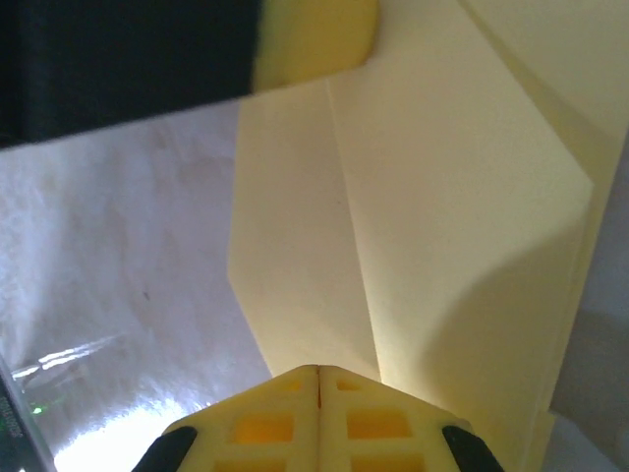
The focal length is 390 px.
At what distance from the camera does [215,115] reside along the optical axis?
13.0 cm

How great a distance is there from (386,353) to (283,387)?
34 millimetres

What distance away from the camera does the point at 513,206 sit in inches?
3.13

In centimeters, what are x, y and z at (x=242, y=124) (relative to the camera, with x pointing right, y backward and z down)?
(-2.3, -12.3, -3.7)

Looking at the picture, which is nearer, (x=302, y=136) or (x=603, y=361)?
(x=603, y=361)

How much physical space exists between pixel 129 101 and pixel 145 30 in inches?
0.42

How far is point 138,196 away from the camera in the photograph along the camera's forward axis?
0.546 feet

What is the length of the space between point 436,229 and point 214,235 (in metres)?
0.080

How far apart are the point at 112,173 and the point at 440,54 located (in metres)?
0.153

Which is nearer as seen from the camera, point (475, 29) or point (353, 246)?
point (475, 29)

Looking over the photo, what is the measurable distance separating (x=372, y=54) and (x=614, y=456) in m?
0.100

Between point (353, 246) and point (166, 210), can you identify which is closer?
point (353, 246)

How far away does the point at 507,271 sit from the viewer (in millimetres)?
82

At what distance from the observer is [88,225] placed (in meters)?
0.199

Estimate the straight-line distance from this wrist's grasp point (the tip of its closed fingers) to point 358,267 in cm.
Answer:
3.2

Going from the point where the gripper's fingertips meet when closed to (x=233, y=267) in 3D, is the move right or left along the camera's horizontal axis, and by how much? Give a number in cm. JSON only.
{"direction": "left", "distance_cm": 2.9}

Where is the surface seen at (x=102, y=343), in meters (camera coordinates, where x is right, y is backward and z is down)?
(-0.114, -0.206, 0.056)

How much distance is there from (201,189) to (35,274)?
191 millimetres

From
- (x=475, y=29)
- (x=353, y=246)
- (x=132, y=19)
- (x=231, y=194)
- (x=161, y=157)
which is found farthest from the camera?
(x=161, y=157)

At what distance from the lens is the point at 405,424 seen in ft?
0.217

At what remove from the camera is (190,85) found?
6.2 centimetres

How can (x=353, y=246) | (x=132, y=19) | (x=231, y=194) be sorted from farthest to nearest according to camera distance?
(x=231, y=194) > (x=353, y=246) > (x=132, y=19)

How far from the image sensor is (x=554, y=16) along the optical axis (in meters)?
0.071

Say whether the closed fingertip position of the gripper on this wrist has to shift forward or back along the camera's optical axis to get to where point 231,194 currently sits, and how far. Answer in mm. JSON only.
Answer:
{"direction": "forward", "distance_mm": 37}

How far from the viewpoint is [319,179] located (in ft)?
0.354

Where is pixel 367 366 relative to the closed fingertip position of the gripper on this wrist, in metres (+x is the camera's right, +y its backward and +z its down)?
(0.014, -0.013, -0.001)

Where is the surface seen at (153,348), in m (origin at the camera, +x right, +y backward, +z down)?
(-0.073, -0.174, 0.049)
